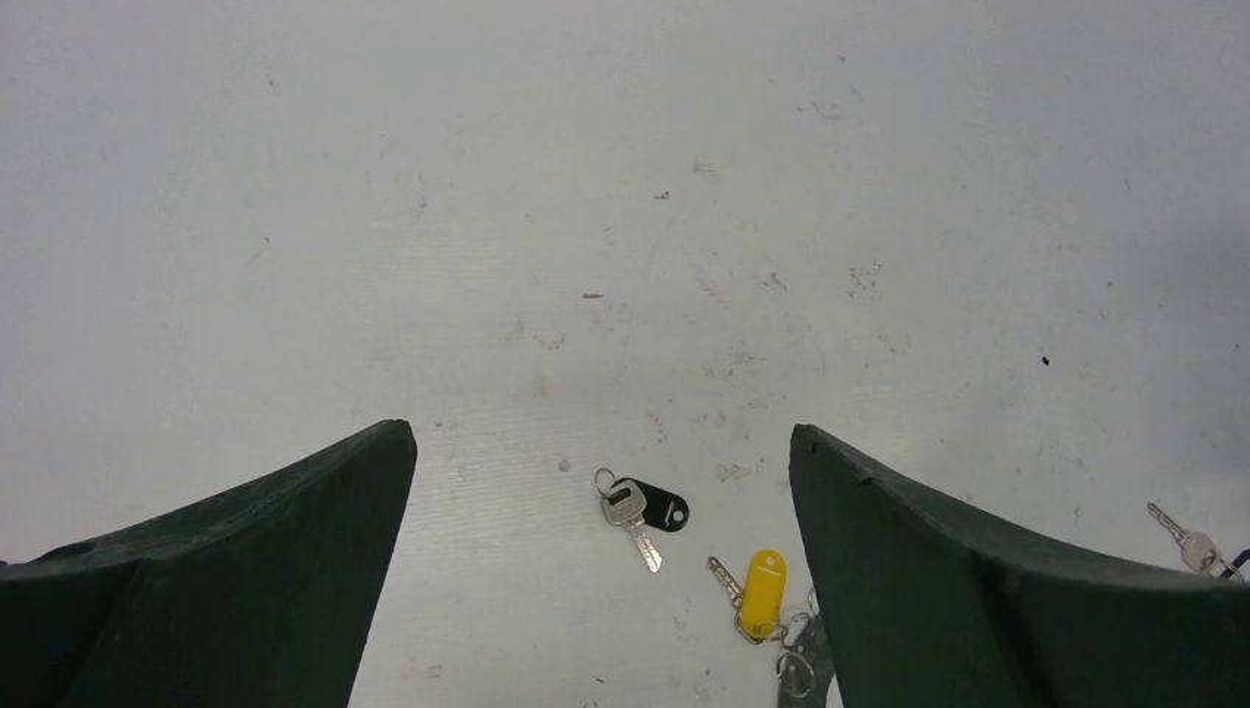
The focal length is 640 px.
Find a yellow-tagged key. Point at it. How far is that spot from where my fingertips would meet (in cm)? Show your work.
Where the fingertips would meet: pixel (599, 434), depth ~ 14.9 cm
Yellow-tagged key: pixel (765, 575), depth ~ 36.8 cm
Forward = object depth - fingertip depth = 36.8 - 14.9 = 21.9 cm
Right of the fingertips ~ 8.8 cm
Down from the fingertips ~ 10.7 cm
Straight-line distance = sqrt(forward**2 + right**2 + down**2) = sqrt(21.9**2 + 8.8**2 + 10.7**2) = 25.9 cm
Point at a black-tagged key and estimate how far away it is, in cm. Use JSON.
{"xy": [665, 515], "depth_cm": 37.2}
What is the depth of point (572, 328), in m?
0.402
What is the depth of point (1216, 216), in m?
0.521
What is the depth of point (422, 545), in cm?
34.9
